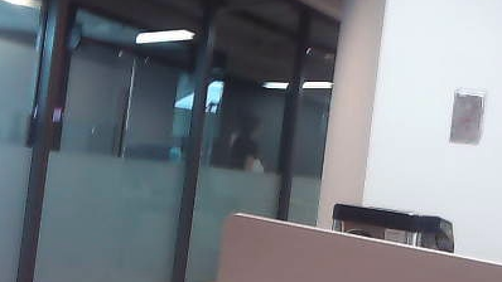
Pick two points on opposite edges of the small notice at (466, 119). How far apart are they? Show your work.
Real size ~ 20.8 cm
Endpoints: (464, 144), (469, 95)
Size in pixels = sqrt((469 - 464)**2 + (144 - 95)**2) = 49 px
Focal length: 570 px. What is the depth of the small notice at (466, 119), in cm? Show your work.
Distance from the camera = focal length * real size / size in pixels = 570 * 20.8 / 49 = 242.0 cm
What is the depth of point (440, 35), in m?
2.419
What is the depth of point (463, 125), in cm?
242.9
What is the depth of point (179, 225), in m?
3.722
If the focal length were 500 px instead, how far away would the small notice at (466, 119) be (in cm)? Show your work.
Distance from the camera = focal length * real size / size in pixels = 500 * 20.8 / 49 = 212.2 cm
